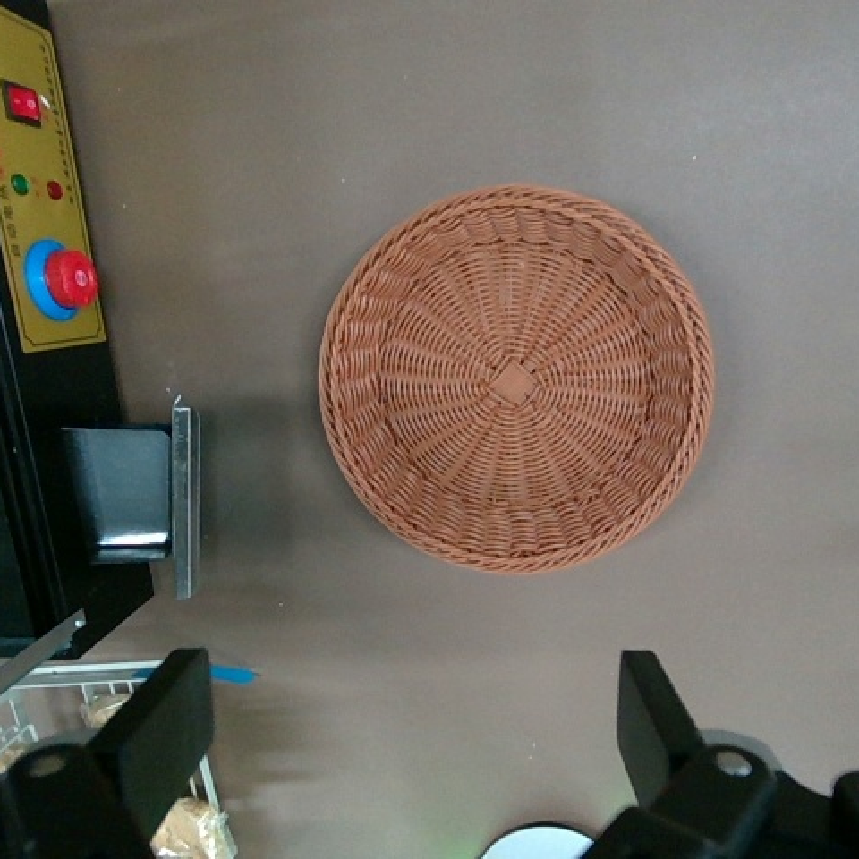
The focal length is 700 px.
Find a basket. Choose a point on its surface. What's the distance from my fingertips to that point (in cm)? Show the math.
Where the fingertips would meet: at (420, 661), depth ~ 16.3 cm
Basket: at (516, 357), depth ~ 54.7 cm
Ahead = object depth - fingertip depth = 54.7 - 16.3 = 38.4 cm
Right of the fingertips ~ 4.7 cm
Down from the fingertips ~ -11.7 cm
Distance = sqrt(ahead**2 + right**2 + down**2) = sqrt(38.4**2 + 4.7**2 + (-11.7)**2) = 40.4 cm
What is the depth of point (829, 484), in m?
0.568
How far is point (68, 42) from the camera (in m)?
0.530
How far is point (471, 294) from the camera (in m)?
0.540
